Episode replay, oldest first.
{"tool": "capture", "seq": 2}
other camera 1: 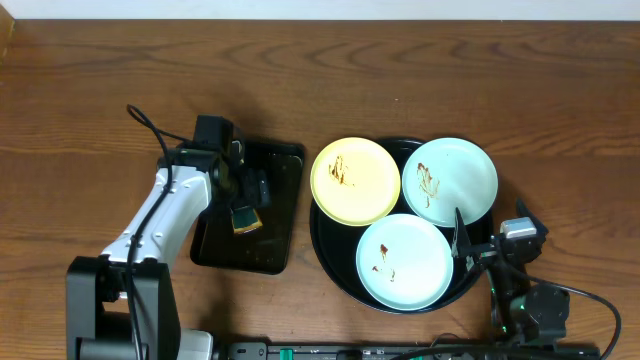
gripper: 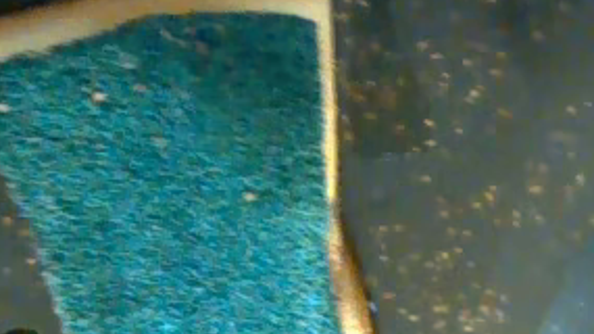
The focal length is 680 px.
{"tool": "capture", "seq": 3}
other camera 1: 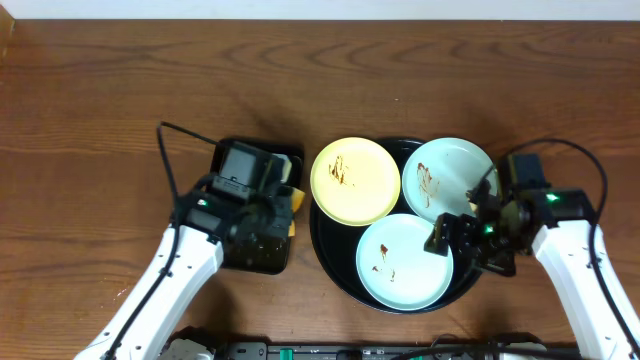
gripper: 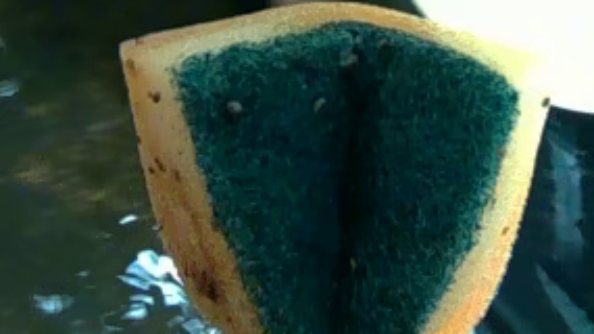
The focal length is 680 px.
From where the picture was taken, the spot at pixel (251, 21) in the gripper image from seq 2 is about 9.4 centimeters away.
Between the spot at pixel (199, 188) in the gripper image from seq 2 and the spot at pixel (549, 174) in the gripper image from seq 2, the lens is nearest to the spot at pixel (199, 188) in the gripper image from seq 2.
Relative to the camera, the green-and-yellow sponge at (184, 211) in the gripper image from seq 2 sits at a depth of 10.3 centimeters.
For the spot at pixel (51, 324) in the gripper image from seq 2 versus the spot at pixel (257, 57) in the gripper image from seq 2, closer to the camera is the spot at pixel (257, 57) in the gripper image from seq 2.
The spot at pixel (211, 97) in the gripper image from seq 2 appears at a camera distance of 9.7 centimeters.
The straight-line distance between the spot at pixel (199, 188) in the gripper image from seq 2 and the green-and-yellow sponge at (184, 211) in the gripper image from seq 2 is 0.4 centimeters.
